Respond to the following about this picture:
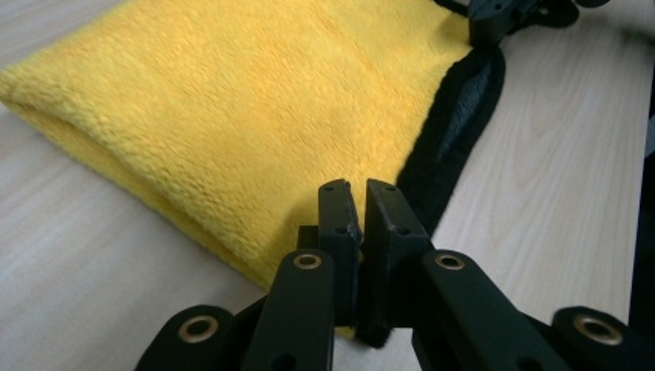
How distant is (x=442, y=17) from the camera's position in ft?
0.667

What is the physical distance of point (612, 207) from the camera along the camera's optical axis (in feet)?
0.595

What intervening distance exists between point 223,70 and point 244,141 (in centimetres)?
3.5

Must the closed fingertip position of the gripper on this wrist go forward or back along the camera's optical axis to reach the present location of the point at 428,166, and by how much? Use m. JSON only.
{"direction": "forward", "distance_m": 0.040}

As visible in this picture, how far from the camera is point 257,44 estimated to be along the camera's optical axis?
15.5 cm

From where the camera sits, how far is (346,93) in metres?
0.158

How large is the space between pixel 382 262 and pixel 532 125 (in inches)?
6.56

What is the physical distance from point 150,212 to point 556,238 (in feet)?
0.591

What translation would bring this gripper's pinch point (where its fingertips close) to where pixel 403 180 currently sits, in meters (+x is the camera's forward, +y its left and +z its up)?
(0.034, -0.024, 0.010)

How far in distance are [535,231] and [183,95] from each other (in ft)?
0.552

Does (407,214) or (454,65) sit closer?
(407,214)

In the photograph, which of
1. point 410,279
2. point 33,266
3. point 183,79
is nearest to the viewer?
point 410,279

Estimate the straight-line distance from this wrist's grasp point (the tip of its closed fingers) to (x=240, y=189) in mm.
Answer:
42

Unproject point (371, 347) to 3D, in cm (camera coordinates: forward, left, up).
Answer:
(11.2, -1.5, -5.4)

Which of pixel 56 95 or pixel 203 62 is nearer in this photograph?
pixel 56 95

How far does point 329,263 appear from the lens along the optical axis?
6.9 cm

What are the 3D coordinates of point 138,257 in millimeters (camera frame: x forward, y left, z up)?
(112, 63, -24)

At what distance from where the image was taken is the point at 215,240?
0.387 ft

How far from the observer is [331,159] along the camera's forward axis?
139mm

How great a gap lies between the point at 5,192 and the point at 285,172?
9.2 centimetres

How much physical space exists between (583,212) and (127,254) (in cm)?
21.0

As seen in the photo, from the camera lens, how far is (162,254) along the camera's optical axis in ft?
0.375

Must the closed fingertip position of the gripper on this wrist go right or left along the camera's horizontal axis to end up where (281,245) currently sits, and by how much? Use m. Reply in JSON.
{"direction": "left", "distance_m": 0.023}

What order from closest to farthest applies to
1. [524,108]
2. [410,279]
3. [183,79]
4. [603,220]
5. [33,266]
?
[410,279] < [33,266] < [183,79] < [603,220] < [524,108]

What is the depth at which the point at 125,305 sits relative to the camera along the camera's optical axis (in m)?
0.105

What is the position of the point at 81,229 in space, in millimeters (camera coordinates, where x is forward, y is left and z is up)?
(111, 82, -15)

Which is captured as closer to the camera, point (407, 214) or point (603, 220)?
point (407, 214)
